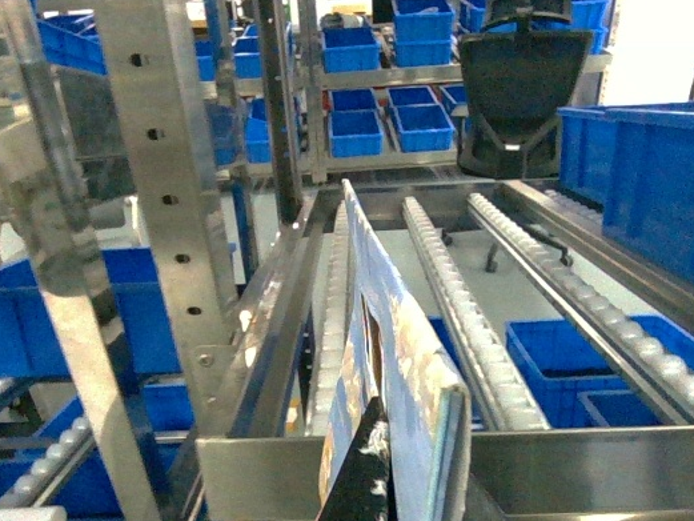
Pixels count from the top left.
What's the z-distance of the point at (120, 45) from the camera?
Roughly 370 mm
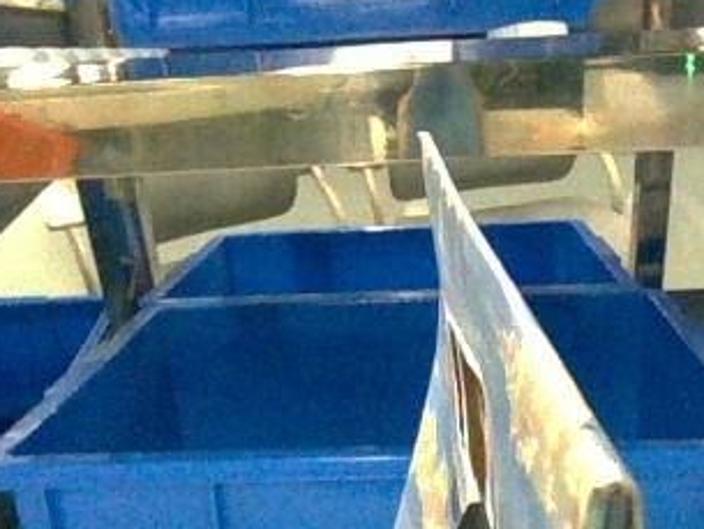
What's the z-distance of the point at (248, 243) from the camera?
Roughly 1164 mm
